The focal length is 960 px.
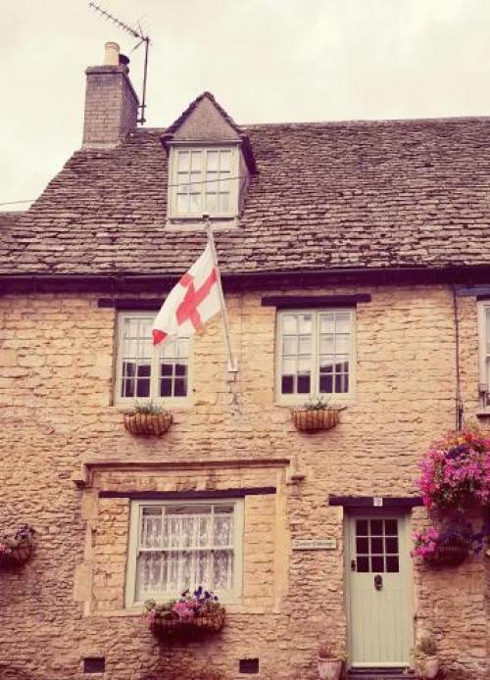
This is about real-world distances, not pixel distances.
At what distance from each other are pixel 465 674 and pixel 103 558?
5475 millimetres

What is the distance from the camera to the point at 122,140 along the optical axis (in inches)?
767

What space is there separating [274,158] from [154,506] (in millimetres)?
7493

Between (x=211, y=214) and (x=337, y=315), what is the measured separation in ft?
10.2

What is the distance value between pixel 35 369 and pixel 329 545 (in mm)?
5324

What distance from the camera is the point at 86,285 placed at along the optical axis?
15.5m

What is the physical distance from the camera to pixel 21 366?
49.8 ft

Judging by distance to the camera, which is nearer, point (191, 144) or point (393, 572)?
point (393, 572)

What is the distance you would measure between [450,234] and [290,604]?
20.8 ft

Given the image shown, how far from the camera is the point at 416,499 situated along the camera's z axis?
14.0 m

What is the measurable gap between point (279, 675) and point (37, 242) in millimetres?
7948

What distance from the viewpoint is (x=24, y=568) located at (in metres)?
14.3

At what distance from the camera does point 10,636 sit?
13984 millimetres

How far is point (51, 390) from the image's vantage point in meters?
15.1

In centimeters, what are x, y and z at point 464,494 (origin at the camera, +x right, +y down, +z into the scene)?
(305, 215, 1338)

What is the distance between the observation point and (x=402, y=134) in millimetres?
19266

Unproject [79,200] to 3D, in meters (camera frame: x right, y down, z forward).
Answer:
(-2.98, -2.52, 17.31)

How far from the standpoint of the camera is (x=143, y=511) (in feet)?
48.3

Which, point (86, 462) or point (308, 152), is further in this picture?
point (308, 152)

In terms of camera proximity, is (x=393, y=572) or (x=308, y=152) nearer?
(x=393, y=572)

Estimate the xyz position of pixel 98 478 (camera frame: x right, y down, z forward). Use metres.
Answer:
(-2.25, 2.13, 14.75)
